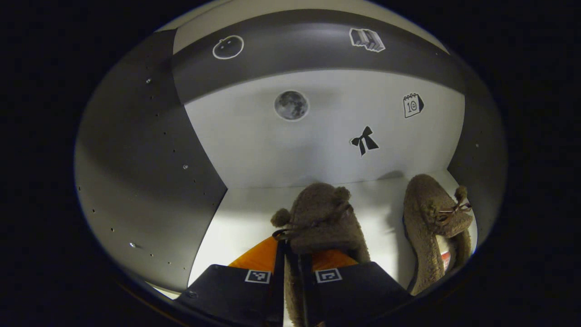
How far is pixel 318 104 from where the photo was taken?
15.6 cm

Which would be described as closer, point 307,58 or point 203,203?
point 307,58

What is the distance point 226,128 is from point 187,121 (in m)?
0.073

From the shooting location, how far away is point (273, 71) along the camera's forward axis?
131mm

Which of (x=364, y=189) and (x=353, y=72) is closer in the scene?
(x=353, y=72)

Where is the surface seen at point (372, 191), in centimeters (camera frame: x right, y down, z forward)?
(13.8, 4.9, 21.2)

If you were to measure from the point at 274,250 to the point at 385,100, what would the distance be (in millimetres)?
219

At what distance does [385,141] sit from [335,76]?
124mm

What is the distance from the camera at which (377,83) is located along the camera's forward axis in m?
0.123

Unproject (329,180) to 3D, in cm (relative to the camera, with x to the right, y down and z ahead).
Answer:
(6.6, 2.9, 23.7)

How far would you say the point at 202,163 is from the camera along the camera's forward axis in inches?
8.33

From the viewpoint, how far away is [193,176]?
0.189 meters

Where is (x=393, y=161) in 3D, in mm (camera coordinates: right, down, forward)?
(170, -9, 195)

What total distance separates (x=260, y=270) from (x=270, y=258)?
0.058 feet

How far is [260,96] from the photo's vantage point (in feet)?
0.504

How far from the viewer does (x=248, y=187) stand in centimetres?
27.0

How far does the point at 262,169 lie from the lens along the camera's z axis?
0.233 meters

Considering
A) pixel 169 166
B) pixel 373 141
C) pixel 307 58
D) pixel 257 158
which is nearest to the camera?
pixel 307 58

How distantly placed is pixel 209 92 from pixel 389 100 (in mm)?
236

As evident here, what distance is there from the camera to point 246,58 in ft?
0.391

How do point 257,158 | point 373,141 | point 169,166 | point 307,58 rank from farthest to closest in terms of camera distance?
point 257,158
point 373,141
point 169,166
point 307,58

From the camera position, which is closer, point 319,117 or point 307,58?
point 307,58

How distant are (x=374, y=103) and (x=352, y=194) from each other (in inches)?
6.33
